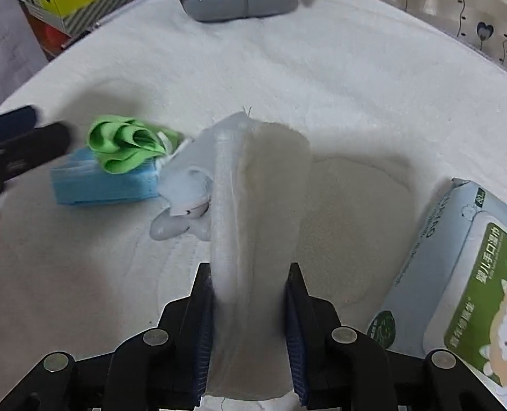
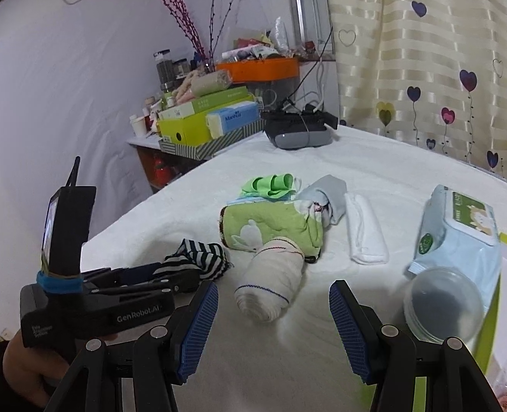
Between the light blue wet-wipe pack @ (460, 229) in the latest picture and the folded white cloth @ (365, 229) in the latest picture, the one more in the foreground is the light blue wet-wipe pack.
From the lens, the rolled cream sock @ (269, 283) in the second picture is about 17.9 cm away.
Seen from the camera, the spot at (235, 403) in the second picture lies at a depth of 13.4 cm.
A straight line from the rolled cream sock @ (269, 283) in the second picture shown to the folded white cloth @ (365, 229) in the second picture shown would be 13.0 cm long.
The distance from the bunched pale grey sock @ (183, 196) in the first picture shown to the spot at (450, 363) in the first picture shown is 15.8 cm.
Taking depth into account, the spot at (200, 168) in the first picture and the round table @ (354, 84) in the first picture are 18.0 cm apart.
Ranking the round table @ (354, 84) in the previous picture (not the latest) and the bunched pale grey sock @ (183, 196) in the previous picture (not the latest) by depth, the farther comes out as the round table.
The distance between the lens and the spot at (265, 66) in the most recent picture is 67.9 cm.
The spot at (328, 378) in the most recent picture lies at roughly 14.1 cm from the camera.
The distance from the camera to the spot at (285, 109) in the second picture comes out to 48.5 cm.
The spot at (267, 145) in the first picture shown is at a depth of 11.2 cm.
